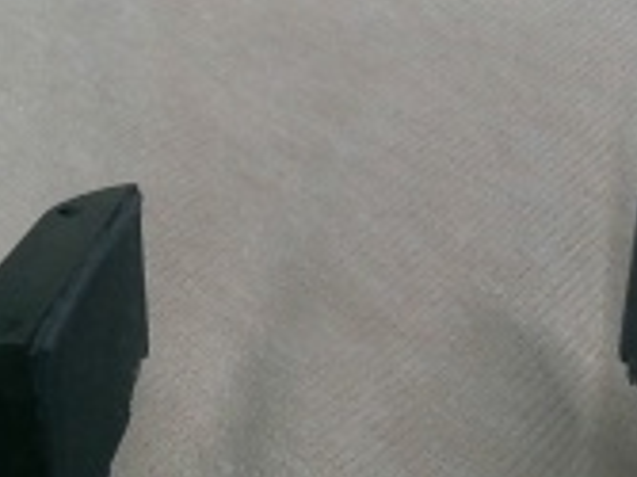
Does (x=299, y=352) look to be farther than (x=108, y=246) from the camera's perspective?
Yes

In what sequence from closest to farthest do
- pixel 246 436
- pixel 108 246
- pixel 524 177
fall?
1. pixel 108 246
2. pixel 246 436
3. pixel 524 177

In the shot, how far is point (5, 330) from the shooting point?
0.223ft

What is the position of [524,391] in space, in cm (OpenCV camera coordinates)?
(3.0, 2.2, 12.1)

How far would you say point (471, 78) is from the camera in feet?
0.496

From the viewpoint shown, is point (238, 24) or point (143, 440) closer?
point (143, 440)

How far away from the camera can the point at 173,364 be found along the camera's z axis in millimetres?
124

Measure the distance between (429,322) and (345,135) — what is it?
0.123 ft

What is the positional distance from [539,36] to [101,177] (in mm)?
85

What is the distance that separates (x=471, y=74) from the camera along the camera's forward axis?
15.2 centimetres

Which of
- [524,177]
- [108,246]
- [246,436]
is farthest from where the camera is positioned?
[524,177]

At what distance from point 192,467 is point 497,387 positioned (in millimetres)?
45

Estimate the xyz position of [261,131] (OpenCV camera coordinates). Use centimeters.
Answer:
(-1.0, -1.9, 14.5)

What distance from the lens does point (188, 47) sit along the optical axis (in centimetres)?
15.6

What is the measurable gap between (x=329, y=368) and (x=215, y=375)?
0.67 inches

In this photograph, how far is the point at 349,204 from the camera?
13.8 centimetres

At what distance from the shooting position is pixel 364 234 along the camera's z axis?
13.5 centimetres

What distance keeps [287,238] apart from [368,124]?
2.7 centimetres

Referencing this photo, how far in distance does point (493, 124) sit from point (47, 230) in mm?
86

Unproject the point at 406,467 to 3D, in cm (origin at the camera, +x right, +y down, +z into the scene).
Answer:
(1.2, 3.2, 11.6)

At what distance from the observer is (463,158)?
0.467ft

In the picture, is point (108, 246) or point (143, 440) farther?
point (143, 440)

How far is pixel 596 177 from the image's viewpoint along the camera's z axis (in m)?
0.140
